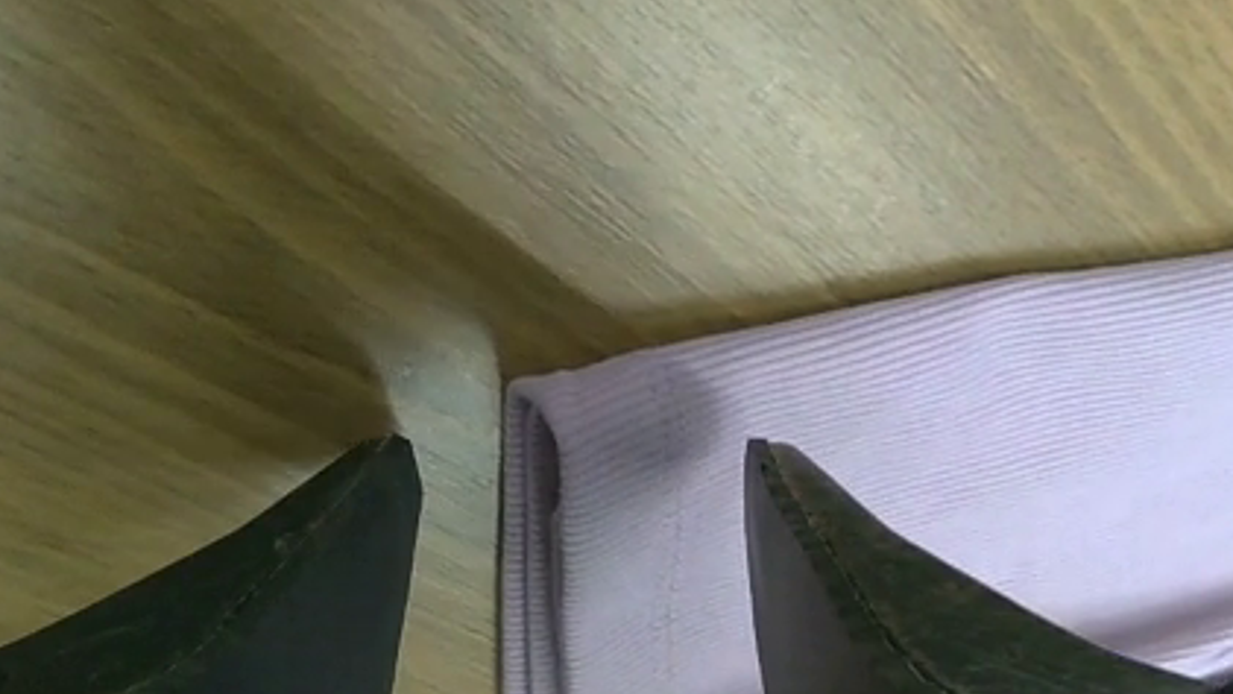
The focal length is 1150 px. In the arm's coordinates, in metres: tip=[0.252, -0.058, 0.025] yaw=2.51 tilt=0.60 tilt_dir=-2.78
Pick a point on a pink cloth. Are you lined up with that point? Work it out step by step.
Pink cloth: pixel (1222, 461)
Going straight down, the gripper lands at: (549, 421)
Gap right in the image: about 0.134 m
Gap up in the image: about -0.034 m
Image right, in the arm's axes = (cos(yaw), sin(yaw)) = (cos(2.51), sin(2.51)) = (-0.807, 0.590)
Image up, in the arm's axes = (-sin(yaw), cos(yaw)) = (-0.590, -0.807)
Move = gap right * image right + gap up * image up = 0.134 * (-0.807, 0.590) + (-0.034) * (-0.590, -0.807) = (-0.088, 0.106) m
Goal = tip + move = (0.252, -0.058) + (-0.088, 0.106) = (0.164, 0.048) m
Distance to move = sqrt((-0.088)^2 + 0.106^2) = 0.138 m
Lined up (within 0.02 m)? 0.138 >= 0.02, so no
